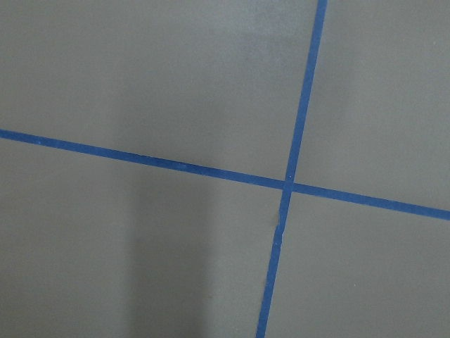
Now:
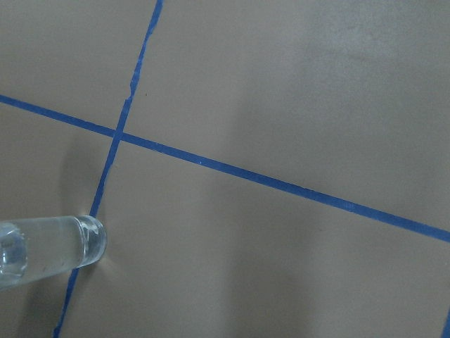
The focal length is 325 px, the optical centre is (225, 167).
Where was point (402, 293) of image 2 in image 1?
[235, 237]
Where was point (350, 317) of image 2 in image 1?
[194, 266]
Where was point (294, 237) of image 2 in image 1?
[138, 202]
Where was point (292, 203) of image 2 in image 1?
[132, 170]
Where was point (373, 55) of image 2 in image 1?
[189, 24]
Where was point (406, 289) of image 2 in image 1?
[238, 233]
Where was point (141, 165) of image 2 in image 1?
out of view
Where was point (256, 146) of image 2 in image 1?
[92, 120]
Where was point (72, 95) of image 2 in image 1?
out of view
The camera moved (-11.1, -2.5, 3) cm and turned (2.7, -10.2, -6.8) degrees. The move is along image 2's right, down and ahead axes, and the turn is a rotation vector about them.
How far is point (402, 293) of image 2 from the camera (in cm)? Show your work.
Same point in image 1: (235, 237)
Lens distortion: small
Corrected for the turn = (235, 237) rotated by (-2.7, 10.2, 6.8) degrees = (285, 259)
Shift in x = 285 - 402 = -117 px
Pixels from centre = 285 - 225 = 60 px
Depth = (focal length · move right - pixels from centre · move ahead) / shift = (325 · (-11.1) - 60 · 3) / (-117) = (-3607.5 - 180) / (-117) = -3787.5 / (-117) = 32.4 cm
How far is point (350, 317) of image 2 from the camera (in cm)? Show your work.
Same point in image 1: (194, 266)
Lens distortion: small
Corrected for the turn = (194, 266) rotated by (-2.7, 10.2, 6.8) degrees = (239, 282)
Shift in x = 239 - 350 = -111 px
Pixels from centre = 239 - 225 = 14 px
Depth = (focal length · move right - pixels from centre · move ahead) / shift = (325 · (-11.1) - 14 · 3) / (-111) = (-3607.5 - 42) / (-111) = -3649.5 / (-111) = 32.9 cm
